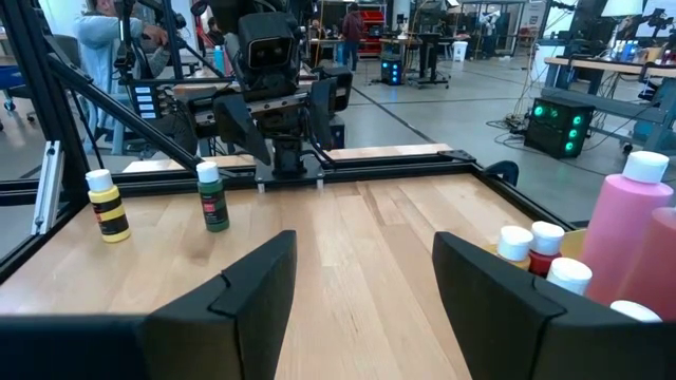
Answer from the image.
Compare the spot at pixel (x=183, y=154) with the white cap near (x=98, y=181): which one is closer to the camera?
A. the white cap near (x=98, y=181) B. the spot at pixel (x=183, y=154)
A.

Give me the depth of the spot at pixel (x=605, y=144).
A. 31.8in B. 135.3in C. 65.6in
B.

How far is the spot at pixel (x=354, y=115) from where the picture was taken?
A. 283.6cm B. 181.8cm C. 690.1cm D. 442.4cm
D.

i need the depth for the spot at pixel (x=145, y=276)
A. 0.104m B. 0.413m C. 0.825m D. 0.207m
B.

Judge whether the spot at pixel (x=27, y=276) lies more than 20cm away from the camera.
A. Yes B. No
A.

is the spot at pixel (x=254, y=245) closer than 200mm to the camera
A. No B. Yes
A.

